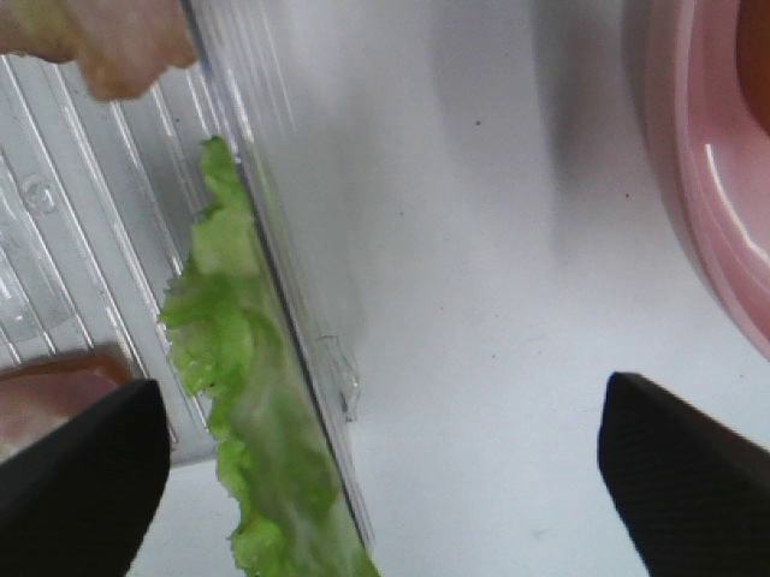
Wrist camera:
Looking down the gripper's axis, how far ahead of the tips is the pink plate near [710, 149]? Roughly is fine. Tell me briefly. The pink plate: 5 centimeters.
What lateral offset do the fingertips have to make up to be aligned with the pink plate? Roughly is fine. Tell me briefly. Just about 8 centimeters right.
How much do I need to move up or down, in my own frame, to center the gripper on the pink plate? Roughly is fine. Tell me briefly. Approximately 5 centimeters up.
